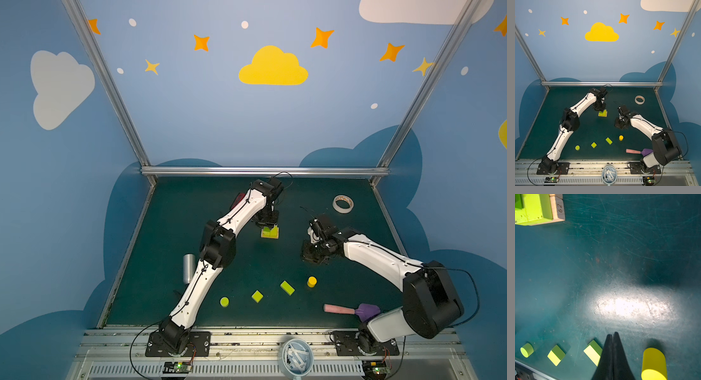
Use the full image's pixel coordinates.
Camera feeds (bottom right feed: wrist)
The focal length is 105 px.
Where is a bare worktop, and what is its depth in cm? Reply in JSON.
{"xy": [637, 258], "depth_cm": 12.8}
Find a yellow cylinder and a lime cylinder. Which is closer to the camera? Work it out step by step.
Yellow cylinder: at (654, 363), depth ≈ 13.2 cm
Lime cylinder: at (526, 350), depth ≈ 27.7 cm
Comparison: 13.2 < 27.7
Answer: yellow cylinder
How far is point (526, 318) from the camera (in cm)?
26.3
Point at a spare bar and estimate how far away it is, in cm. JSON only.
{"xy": [592, 352], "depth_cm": 18.3}
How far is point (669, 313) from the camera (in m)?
0.130
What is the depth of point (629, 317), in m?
0.153
